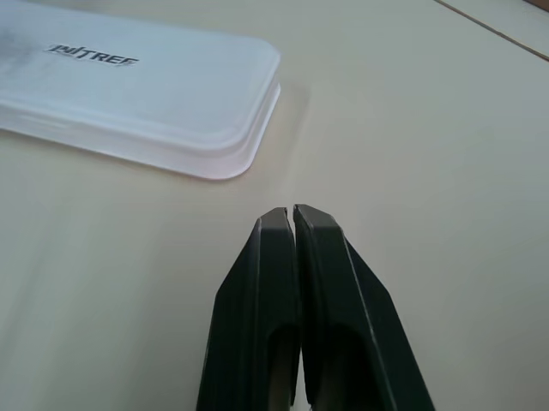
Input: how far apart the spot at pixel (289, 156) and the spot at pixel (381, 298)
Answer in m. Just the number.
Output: 0.11
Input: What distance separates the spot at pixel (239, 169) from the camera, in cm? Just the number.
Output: 14
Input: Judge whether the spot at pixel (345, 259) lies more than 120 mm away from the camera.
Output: Nope.
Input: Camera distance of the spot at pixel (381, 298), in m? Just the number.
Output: 0.06
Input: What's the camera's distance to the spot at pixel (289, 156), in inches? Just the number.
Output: 6
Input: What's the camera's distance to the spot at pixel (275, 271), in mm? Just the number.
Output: 63
